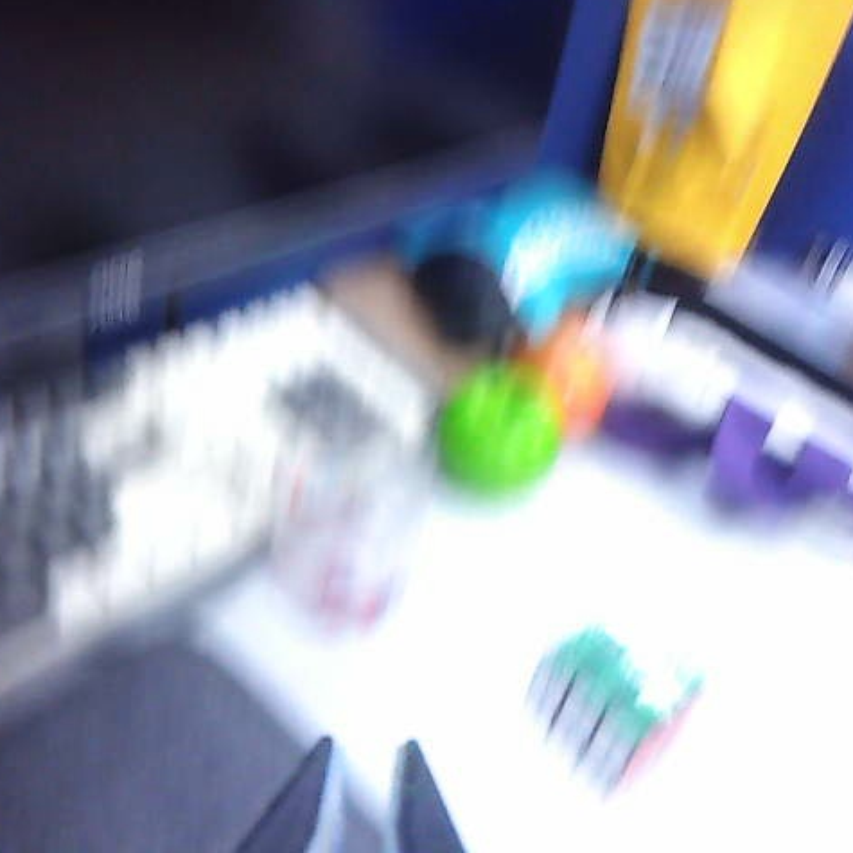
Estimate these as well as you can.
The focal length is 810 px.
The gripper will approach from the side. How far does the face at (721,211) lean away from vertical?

1 degree.

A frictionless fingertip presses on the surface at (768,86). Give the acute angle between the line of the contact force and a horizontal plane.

17 degrees.

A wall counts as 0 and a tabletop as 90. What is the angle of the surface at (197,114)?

1 degree.

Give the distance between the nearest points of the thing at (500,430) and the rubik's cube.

119 millimetres.

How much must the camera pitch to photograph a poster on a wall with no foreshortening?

40 degrees.

